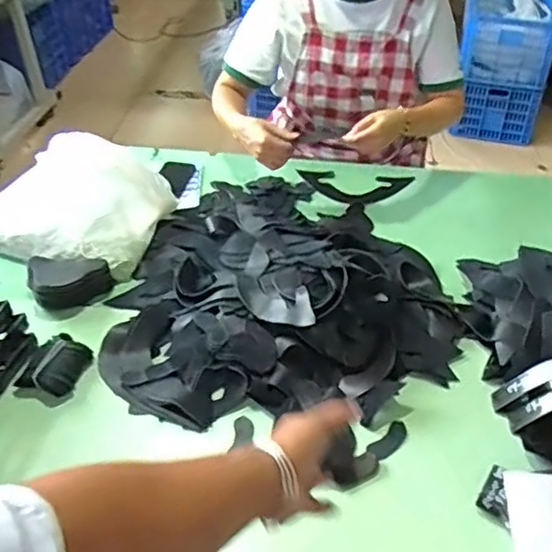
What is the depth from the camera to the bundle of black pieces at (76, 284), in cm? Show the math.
Opposite edges: (27, 283), (115, 283)
Real size parallel to the image plane ≈ 14.8 cm
Size in the image = 115 - 27 = 88 px
Focal length ≈ 620 px
Distance = focal length × real size / size in the image = 620 × 14.8 / 88 = 104.3 cm
